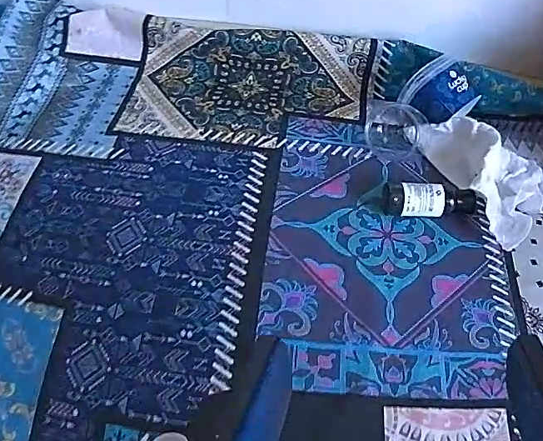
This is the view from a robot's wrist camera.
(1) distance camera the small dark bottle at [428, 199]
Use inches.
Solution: 15.0 inches.
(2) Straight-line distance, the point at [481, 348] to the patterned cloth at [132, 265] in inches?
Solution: It comes to 9.9 inches.
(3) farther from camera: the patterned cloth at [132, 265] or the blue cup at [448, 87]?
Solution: I'd go with the blue cup.
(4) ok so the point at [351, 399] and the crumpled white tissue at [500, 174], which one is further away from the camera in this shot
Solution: It would be the crumpled white tissue at [500, 174].
